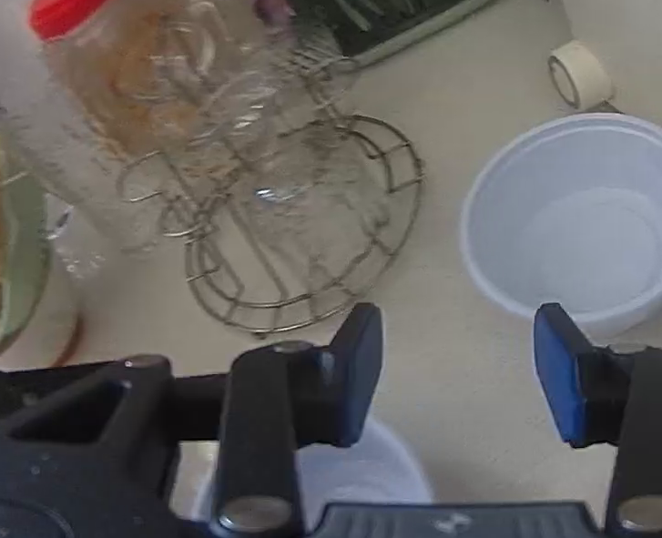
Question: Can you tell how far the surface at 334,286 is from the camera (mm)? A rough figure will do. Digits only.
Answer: 388

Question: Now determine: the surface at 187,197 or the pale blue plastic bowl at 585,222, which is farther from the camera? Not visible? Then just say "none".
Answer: surface at 187,197

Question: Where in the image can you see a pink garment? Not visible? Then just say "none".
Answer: none

